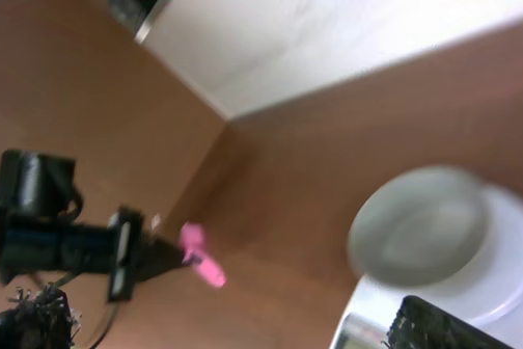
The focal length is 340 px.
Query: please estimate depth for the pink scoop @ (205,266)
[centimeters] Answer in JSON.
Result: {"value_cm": 35.6}
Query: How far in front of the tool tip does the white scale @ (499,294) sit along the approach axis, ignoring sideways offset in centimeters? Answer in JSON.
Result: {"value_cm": 12.8}
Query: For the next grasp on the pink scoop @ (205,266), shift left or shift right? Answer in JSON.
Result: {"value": "left"}
